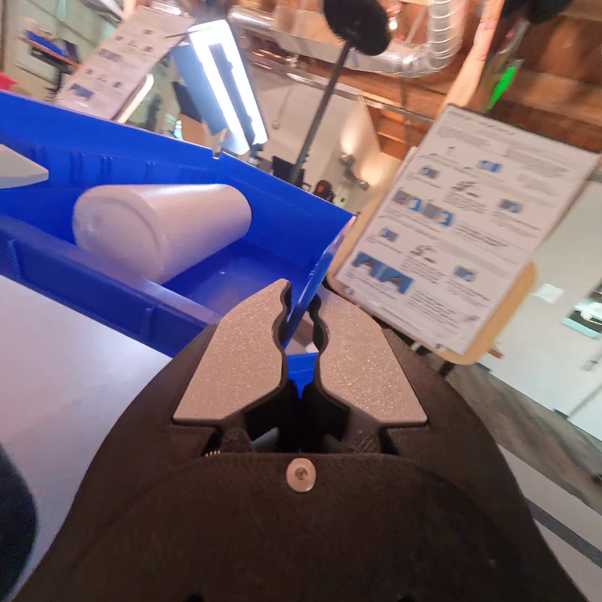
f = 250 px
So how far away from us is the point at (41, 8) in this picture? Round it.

Roughly 3.9 m

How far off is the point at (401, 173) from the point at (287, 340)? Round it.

Roughly 0.5 m

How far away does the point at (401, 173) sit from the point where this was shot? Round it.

Roughly 0.5 m

